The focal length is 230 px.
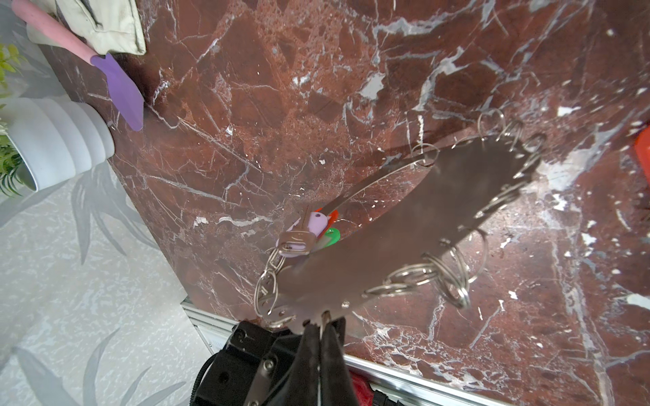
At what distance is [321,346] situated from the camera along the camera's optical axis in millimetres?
80

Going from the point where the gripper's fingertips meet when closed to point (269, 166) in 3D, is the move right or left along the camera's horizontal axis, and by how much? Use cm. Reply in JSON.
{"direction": "left", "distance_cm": 5.4}

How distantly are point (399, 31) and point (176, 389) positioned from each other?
85.7cm

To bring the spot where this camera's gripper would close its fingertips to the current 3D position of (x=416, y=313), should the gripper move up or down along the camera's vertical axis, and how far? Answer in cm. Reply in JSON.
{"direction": "down", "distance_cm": 6.5}

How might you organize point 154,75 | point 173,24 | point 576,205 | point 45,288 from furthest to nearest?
1. point 45,288
2. point 154,75
3. point 173,24
4. point 576,205

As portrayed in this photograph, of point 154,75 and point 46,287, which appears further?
point 46,287

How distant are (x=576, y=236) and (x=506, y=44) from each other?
5.23 inches

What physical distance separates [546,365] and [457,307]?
0.092 meters

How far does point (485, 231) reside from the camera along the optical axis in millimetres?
188

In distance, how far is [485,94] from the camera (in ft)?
0.497

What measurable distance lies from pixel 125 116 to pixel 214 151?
0.503 ft

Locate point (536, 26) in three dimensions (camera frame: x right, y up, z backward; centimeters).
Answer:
(12.4, 9.4, -12.9)

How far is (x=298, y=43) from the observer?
0.633 ft

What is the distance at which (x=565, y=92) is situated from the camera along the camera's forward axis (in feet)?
0.443

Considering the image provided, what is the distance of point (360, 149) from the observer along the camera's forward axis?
8.18 inches

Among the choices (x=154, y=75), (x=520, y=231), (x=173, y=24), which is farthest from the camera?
(x=154, y=75)

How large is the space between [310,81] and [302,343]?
192 mm

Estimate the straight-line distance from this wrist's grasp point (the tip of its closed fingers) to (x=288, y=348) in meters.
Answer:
0.067

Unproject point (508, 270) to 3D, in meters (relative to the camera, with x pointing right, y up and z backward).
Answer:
(0.162, -0.052, -0.193)

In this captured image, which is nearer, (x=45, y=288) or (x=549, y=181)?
(x=549, y=181)

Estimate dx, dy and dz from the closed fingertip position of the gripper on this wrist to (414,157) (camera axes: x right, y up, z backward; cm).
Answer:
(8.2, 8.7, -9.5)

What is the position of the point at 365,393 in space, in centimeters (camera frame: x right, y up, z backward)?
(7.2, -26.1, -33.7)

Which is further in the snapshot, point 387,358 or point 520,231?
point 387,358

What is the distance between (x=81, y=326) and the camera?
0.473 metres

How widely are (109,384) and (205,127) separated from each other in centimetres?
60.2

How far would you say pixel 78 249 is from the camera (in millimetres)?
476

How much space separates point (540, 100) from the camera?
0.141m
